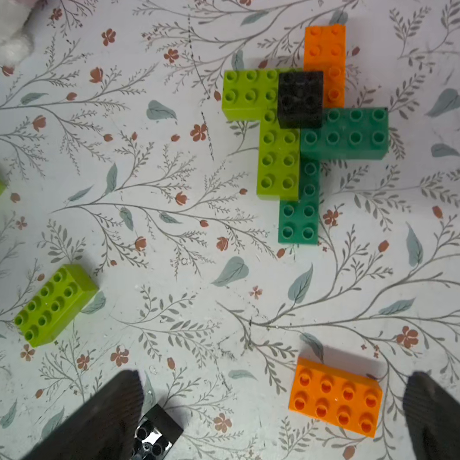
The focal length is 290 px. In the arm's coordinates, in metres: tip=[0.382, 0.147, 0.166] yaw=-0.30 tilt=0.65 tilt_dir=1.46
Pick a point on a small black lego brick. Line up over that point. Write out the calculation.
Small black lego brick: at (300, 85)
Spot straight below the gripper: (301, 322)
Gap right in the image ≈ 0.005 m
Gap up in the image ≈ 0.161 m
Image right, in the arm's axes = (cos(yaw), sin(yaw)) = (cos(-0.30), sin(-0.30)) = (0.955, -0.296)
Image up, in the arm's axes = (-sin(yaw), cos(yaw)) = (0.296, 0.955)
Move = gap right · image right + gap up · image up = 0.005 · (0.955, -0.296) + 0.161 · (0.296, 0.955) = (0.052, 0.152) m
Target = tip + move = (0.382, 0.147) + (0.052, 0.152) = (0.434, 0.299) m
Distance to move = √(0.052² + 0.152²) = 0.161 m
Lined up before the move (within 0.02 m)? 0.161 ≥ 0.02, so no
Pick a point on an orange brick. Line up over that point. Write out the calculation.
Orange brick: at (335, 396)
Spot straight below the gripper: (301, 322)
Gap right in the image ≈ 0.026 m
Gap up in the image ≈ -0.046 m
Image right, in the arm's axes = (cos(yaw), sin(yaw)) = (cos(-0.30), sin(-0.30)) = (0.955, -0.296)
Image up, in the arm's axes = (-sin(yaw), cos(yaw)) = (0.296, 0.955)
Move = gap right · image right + gap up · image up = 0.026 · (0.955, -0.296) + (-0.046) · (0.296, 0.955) = (0.011, -0.052) m
Target = tip + move = (0.382, 0.147) + (0.011, -0.052) = (0.393, 0.095) m
Distance to move = √(0.011² + (-0.052)²) = 0.053 m
Lined up before the move (within 0.02 m)? 0.053 ≥ 0.02, so no
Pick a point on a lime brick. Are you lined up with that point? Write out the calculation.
Lime brick: at (62, 297)
Spot straight below the gripper: (301, 322)
Gap right in the image ≈ -0.209 m
Gap up in the image ≈ 0.017 m
Image right, in the arm's axes = (cos(yaw), sin(yaw)) = (cos(-0.30), sin(-0.30)) = (0.955, -0.296)
Image up, in the arm's axes = (-sin(yaw), cos(yaw)) = (0.296, 0.955)
Move = gap right · image right + gap up · image up = -0.209 · (0.955, -0.296) + 0.017 · (0.296, 0.955) = (-0.195, 0.078) m
Target = tip + move = (0.382, 0.147) + (-0.195, 0.078) = (0.187, 0.225) m
Distance to move = √((-0.195)² + 0.078²) = 0.210 m
Lined up (within 0.02 m)? 0.210 ≥ 0.02, so no
